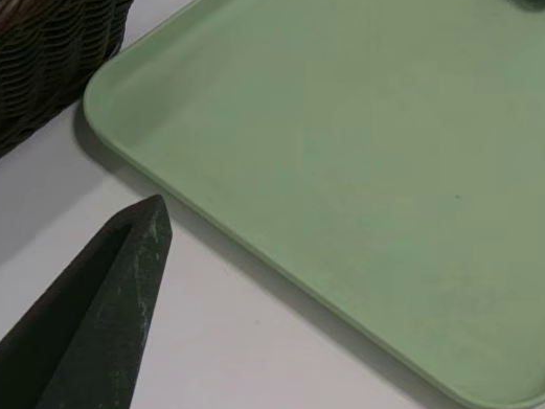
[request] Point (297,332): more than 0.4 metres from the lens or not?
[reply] nope
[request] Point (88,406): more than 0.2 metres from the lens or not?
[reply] nope
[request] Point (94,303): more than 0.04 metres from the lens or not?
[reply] yep
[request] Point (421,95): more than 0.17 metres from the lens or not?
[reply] yep
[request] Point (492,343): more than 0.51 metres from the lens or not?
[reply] nope
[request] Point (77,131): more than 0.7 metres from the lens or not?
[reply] nope
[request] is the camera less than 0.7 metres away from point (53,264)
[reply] yep
